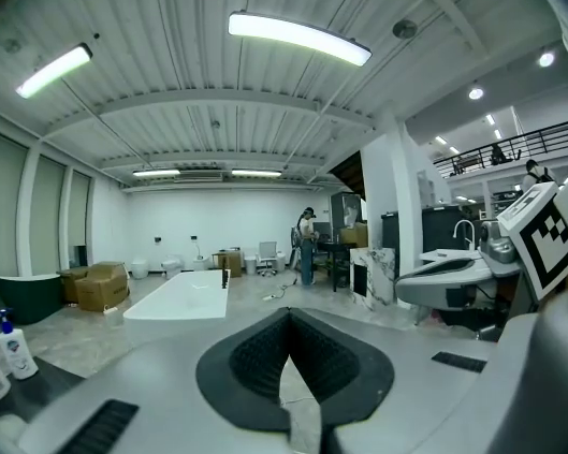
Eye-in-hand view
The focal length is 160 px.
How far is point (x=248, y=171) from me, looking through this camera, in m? Roughly 3.648 metres
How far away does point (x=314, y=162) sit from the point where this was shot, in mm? Roughly 3789 millimetres
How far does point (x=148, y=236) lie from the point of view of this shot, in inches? Roughly 160.3 inches
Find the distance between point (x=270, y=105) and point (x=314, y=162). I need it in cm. Roughly 215.0 centimetres
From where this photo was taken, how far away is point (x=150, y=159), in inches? Roughly 111.7 inches
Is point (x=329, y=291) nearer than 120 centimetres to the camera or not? Nope
